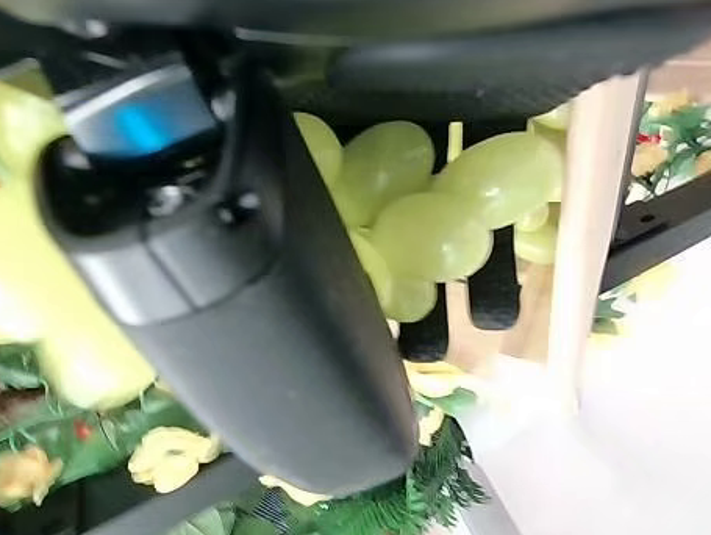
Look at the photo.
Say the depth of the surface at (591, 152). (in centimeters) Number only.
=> 15.0
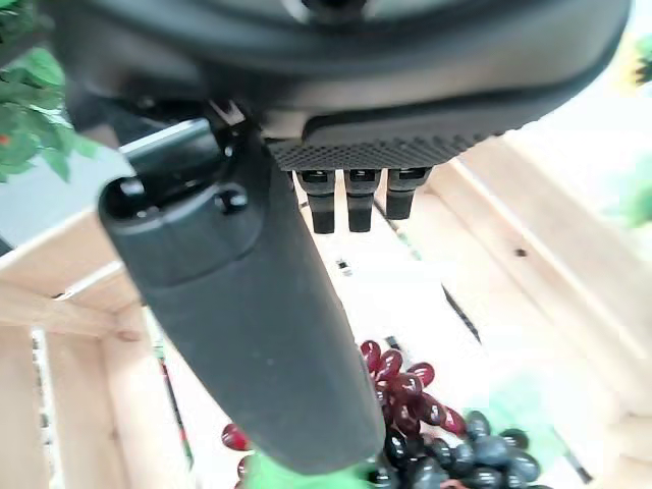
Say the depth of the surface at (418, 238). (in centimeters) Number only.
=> 30.4
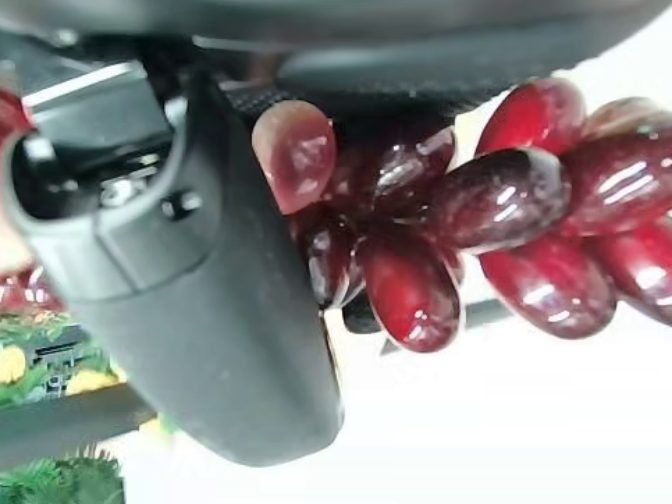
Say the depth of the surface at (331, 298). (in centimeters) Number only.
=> 10.9
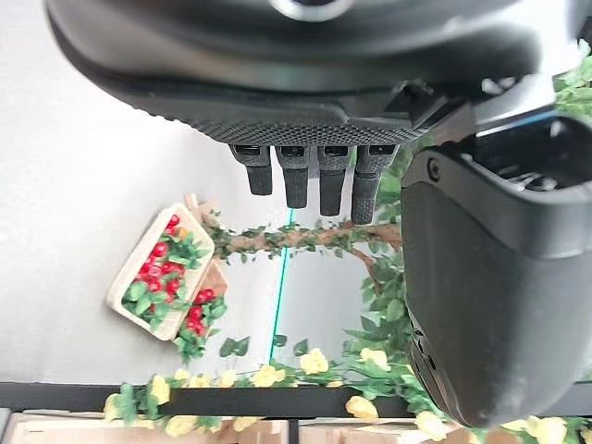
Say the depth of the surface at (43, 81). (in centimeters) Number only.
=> 76.1
